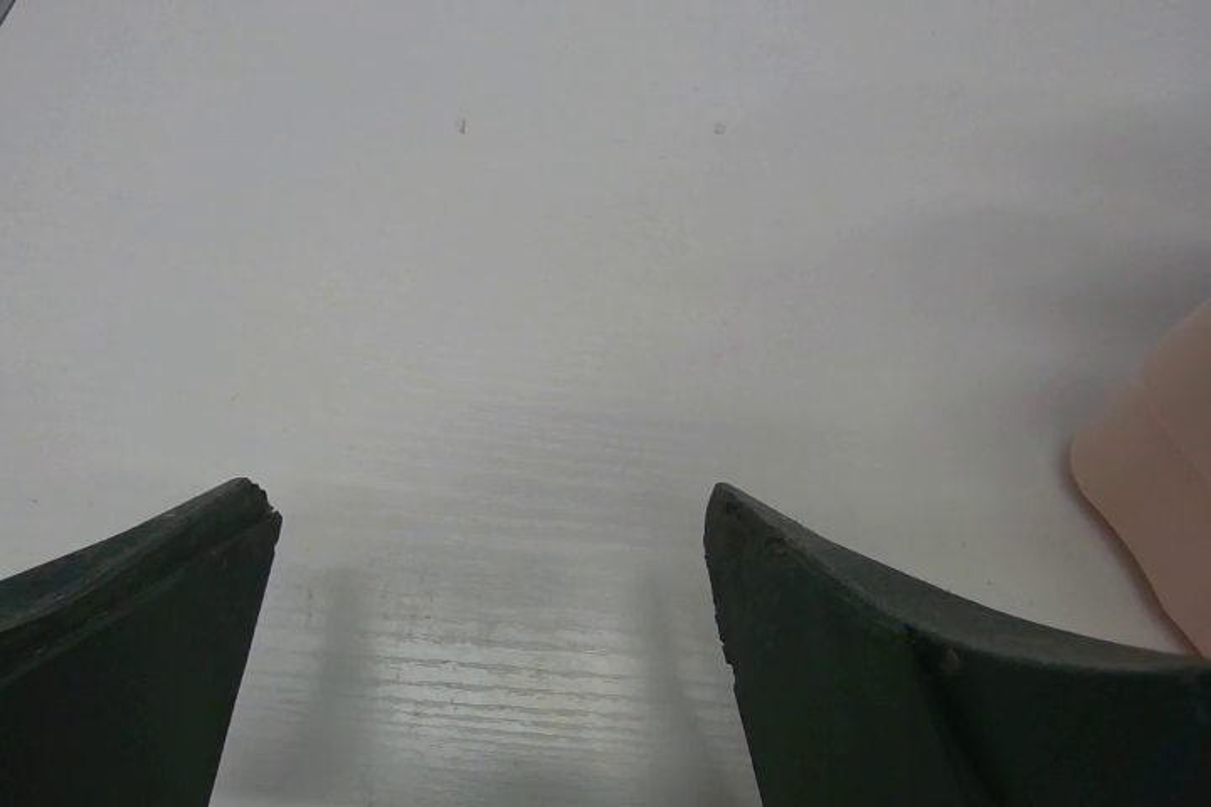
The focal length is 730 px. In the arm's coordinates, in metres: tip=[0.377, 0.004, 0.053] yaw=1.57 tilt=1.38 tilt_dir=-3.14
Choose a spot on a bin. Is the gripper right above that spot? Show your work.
Bin: at (1154, 454)
Where the gripper would land: (497, 562)
Error right in the picture ~ 0.159 m
Error up in the picture ~ 0.017 m
Picture right, in the arm's axes = (cos(yaw), sin(yaw)) = (cos(1.57), sin(1.57)) = (0.001, 1.000)
Picture up, in the arm's axes = (-sin(yaw), cos(yaw)) = (-1.000, 0.001)
Move = error right * picture right + error up * picture up = 0.159 * (0.001, 1.000) + 0.017 * (-1.000, 0.001) = (-0.017, 0.159) m
New position = tip + move = (0.377, 0.004) + (-0.017, 0.159) = (0.360, 0.163) m
Length of the move = sqrt((-0.017)**2 + 0.159**2) = 0.160 m
Lined up (within 0.02 m)? 0.160 >= 0.02, so no
